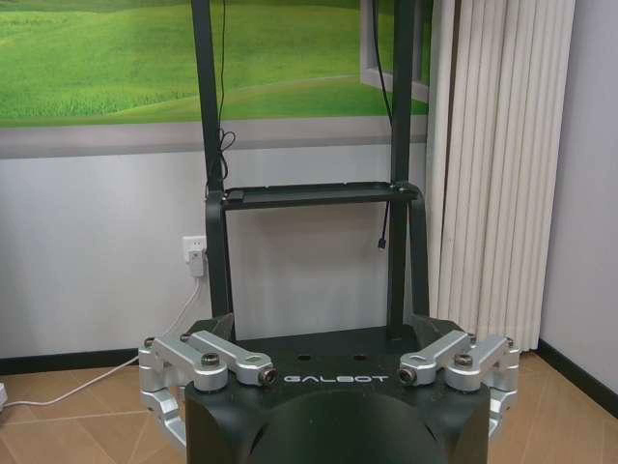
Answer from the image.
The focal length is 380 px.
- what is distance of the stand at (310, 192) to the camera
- 94.8 cm from the camera.
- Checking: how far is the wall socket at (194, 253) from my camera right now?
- Somewhere near 114.3 cm.
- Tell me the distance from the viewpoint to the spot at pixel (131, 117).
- 105.0 cm.
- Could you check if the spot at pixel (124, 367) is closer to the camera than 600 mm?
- No.
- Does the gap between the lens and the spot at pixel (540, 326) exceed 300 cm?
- No.
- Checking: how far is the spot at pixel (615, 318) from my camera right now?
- I'd estimate 96.6 cm.
